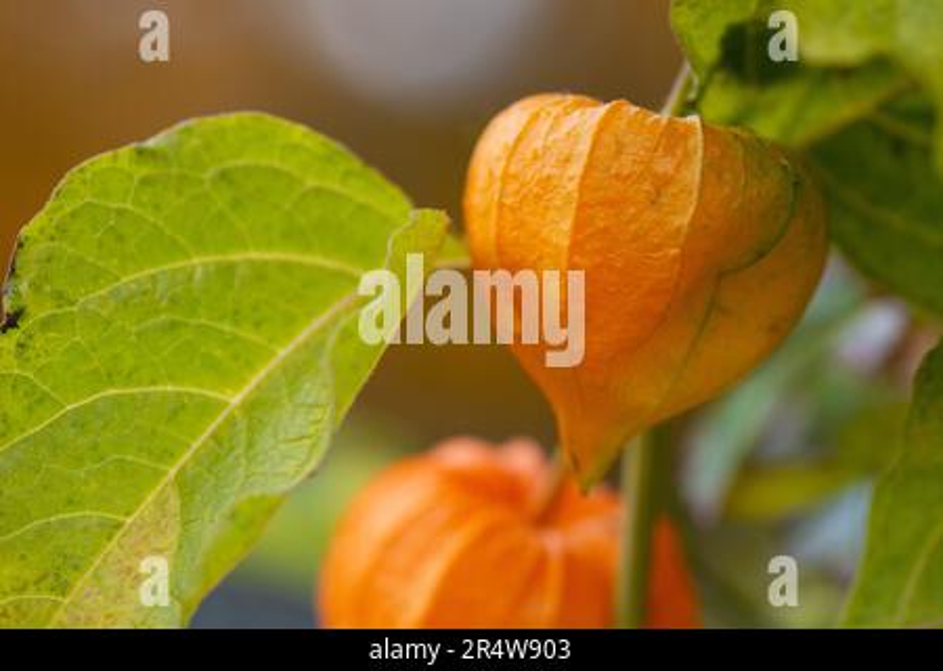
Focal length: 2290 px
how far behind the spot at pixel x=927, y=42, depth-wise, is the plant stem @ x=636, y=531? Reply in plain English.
The front-to-back separation from the spot at pixel x=927, y=42 back to the plant stem @ x=636, y=531 is 78 mm.
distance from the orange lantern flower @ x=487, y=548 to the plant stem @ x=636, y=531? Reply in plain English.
The distance from the orange lantern flower @ x=487, y=548 to the plant stem @ x=636, y=531 is 27 mm.
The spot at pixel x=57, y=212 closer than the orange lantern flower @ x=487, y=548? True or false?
True
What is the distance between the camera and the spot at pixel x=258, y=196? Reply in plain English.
The camera is separated from the spot at pixel x=258, y=196 by 271 mm.
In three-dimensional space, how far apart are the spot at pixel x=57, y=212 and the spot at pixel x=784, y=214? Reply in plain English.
The 3D distance between the spot at pixel x=57, y=212 and the spot at pixel x=784, y=214 comes to 79 mm.
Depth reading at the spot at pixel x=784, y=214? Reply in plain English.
The estimated depth of the spot at pixel x=784, y=214 from the camera is 242 mm.
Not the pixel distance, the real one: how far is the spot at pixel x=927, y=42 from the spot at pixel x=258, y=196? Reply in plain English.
Going straight from the spot at pixel x=927, y=42 to the spot at pixel x=258, y=196 covers 90 mm.
